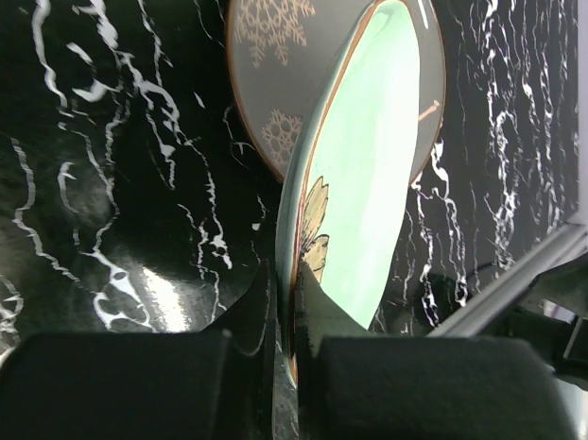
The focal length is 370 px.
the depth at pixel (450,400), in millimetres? Pixel (450,400) sits about 30 mm away.
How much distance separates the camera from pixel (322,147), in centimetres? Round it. It's 16 cm away.
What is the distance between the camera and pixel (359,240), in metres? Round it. The depth is 0.22 m.
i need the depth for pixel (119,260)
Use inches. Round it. Close to 9 in.
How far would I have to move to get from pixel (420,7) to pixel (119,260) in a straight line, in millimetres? The distance is about 300 mm.
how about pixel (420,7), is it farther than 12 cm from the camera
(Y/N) Y
